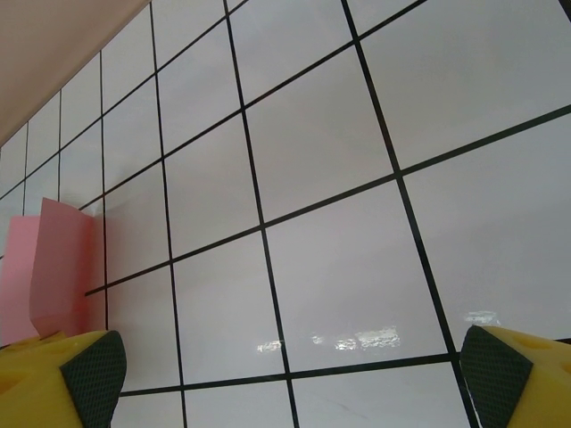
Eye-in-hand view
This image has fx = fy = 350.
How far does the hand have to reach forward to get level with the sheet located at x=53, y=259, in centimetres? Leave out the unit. 21.8
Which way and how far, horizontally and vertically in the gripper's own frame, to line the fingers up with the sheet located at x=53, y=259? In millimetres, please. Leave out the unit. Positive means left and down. [228, 115]
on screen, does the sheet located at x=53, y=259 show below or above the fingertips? above
